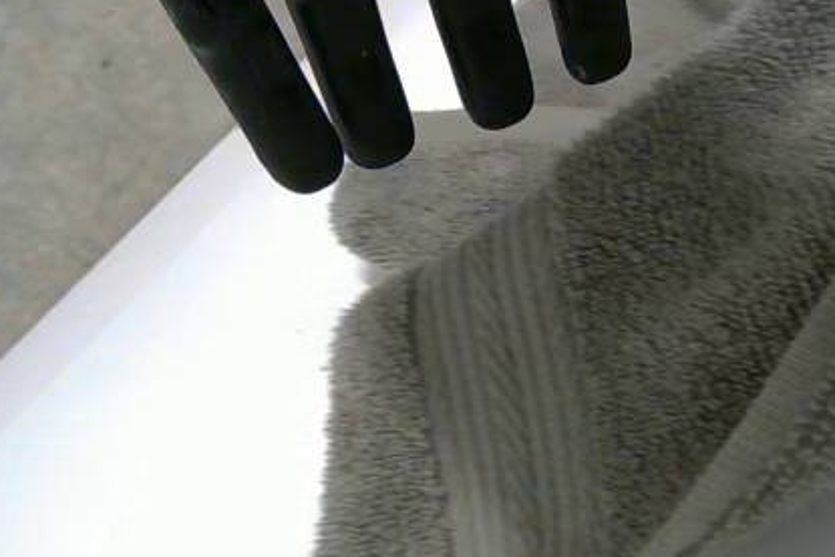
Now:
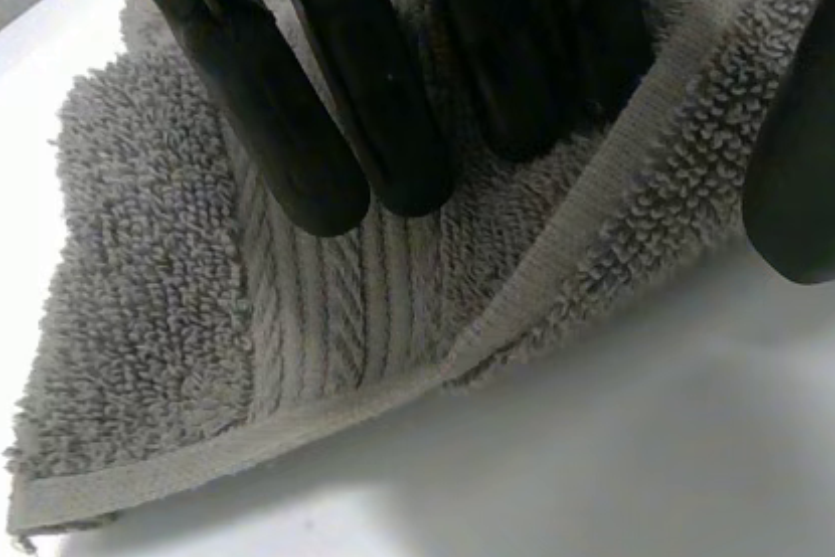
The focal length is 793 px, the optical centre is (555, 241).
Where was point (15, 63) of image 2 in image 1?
[210, 206]
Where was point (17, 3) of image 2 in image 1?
[204, 143]
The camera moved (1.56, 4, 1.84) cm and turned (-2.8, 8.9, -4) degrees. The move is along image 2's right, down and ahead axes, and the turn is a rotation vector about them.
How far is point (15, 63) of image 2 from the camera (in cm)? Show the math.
In image 1: (210, 206)
Lens distortion: small
Corrected for the turn = (210, 206) rotated by (2.8, -8.9, 4) degrees = (55, 132)
Parallax in y = 132 - 63 = 69 px
Pixels from centre = 132 - 241 = -109 px
Depth = (focal length * move down - pixels from centre * move ahead) / parallax = (793 * 4 - (-109) * 1.84) / 69 = (3172 - (-200.56)) / 69 = 3372.56 / 69 = 48.9 cm
